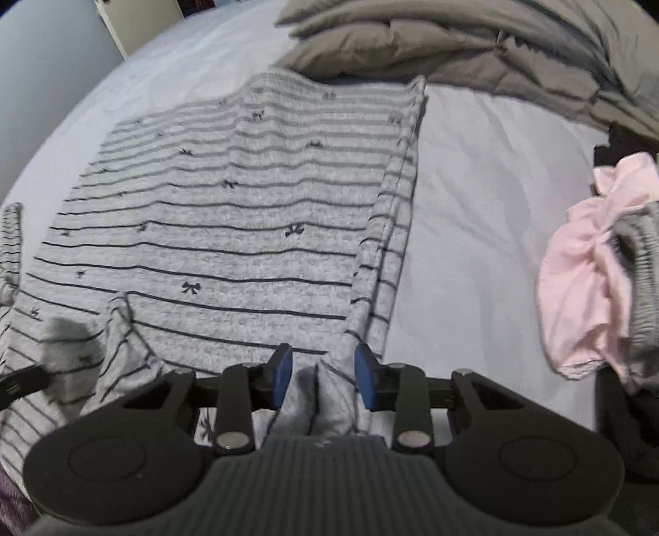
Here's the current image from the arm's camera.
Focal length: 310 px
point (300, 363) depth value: 0.210 meters
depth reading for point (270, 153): 0.316 meters
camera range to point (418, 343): 0.211 meters
